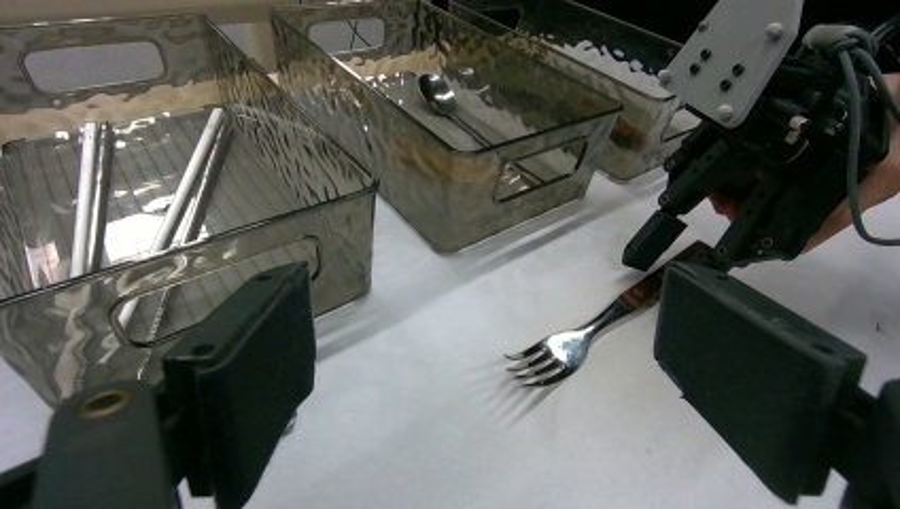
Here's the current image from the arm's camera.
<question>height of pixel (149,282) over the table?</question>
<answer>It's 6.5cm up.</answer>
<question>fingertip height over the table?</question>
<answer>The tips are 12.1cm up.</answer>
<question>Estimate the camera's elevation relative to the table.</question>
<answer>The camera is at 20.1cm.</answer>
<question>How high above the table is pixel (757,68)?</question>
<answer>It's 14.4cm up.</answer>
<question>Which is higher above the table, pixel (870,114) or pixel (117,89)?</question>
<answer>It's pixel (870,114).</answer>
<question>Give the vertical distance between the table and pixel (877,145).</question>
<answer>Its height is 12.5cm.</answer>
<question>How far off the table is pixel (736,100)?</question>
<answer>Its height is 13.1cm.</answer>
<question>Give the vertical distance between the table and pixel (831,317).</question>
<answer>Its height is 0.0cm.</answer>
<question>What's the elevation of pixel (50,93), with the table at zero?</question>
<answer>Its height is 3.2cm.</answer>
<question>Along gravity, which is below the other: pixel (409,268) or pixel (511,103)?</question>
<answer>Pixel (409,268) is lower.</answer>
